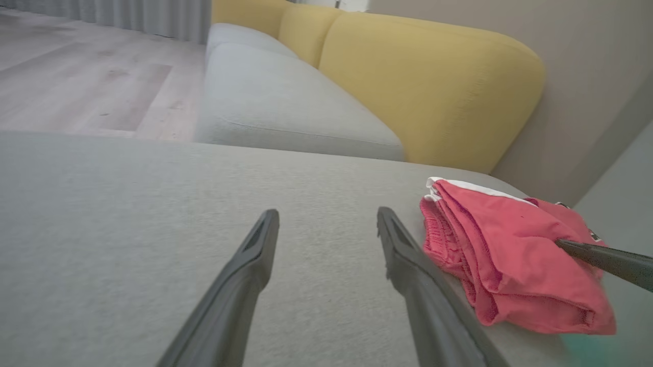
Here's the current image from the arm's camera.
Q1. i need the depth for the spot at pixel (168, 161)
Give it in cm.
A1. 28.6

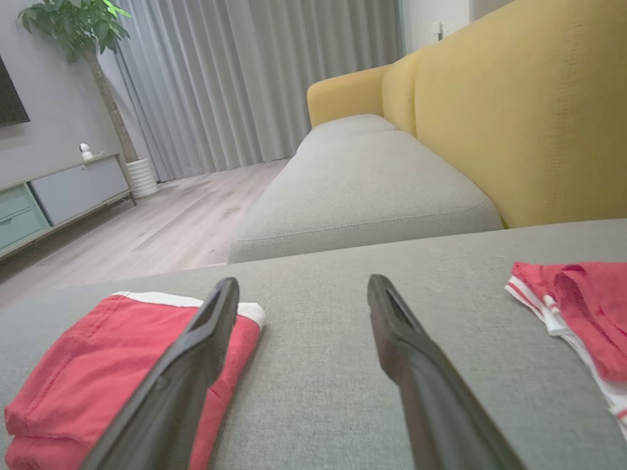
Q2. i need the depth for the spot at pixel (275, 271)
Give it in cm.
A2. 40.7

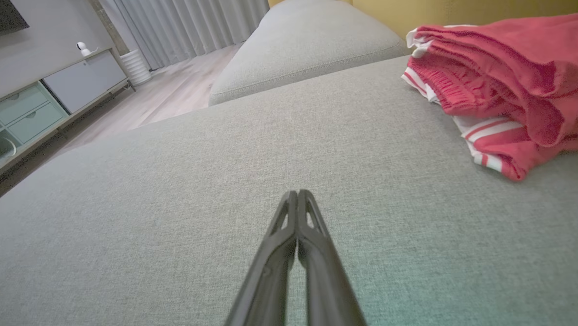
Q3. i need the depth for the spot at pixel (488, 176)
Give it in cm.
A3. 15.9

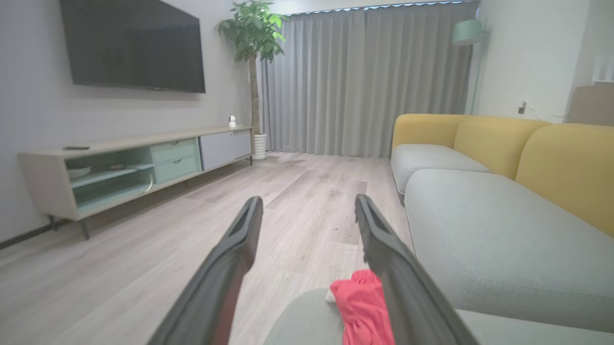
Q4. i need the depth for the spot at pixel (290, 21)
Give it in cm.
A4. 346.9

